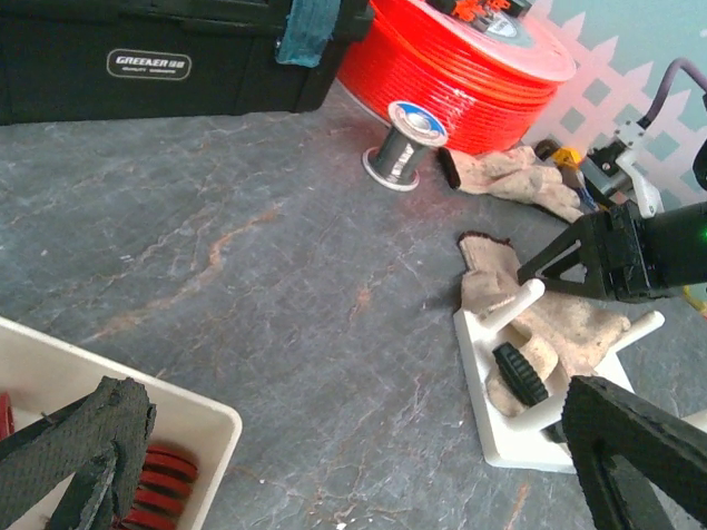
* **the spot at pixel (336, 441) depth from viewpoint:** 256 millimetres
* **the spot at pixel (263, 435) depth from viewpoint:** 243 millimetres
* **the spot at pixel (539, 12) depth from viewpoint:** 687 millimetres
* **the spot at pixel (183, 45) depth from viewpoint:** 327 millimetres
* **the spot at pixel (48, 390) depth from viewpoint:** 187 millimetres
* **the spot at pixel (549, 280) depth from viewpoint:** 359 millimetres
